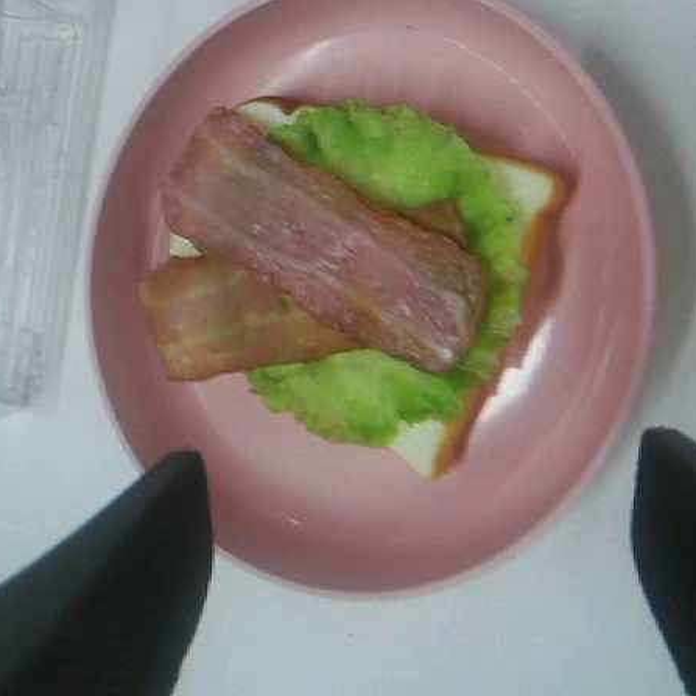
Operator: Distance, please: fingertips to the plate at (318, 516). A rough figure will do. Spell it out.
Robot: eighteen centimetres
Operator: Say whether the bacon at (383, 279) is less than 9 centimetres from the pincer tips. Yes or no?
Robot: no
